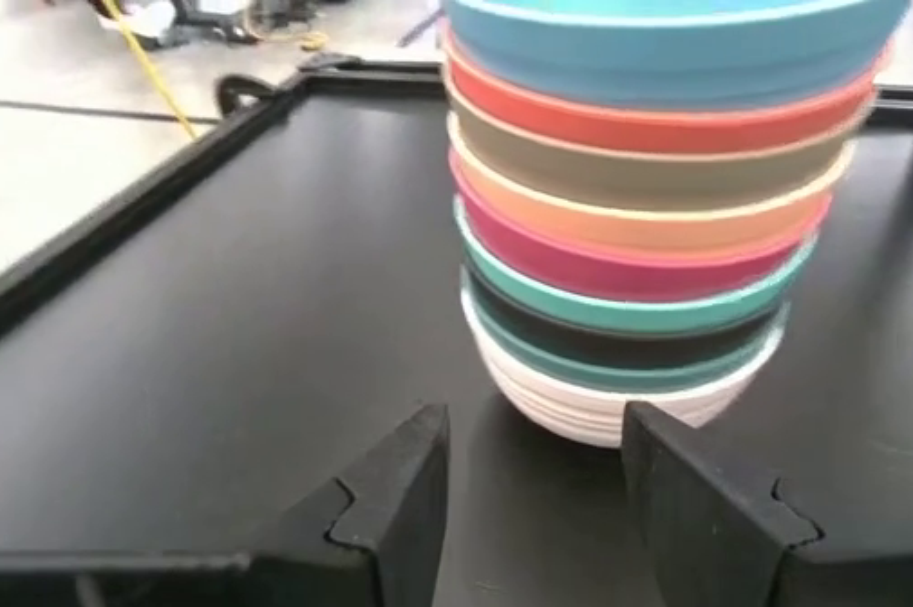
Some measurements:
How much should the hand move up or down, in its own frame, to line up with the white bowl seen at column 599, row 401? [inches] Down by 1.9 inches.
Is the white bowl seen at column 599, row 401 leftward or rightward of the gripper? Right.
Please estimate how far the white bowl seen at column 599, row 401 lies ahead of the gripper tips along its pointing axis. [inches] 4.3 inches.
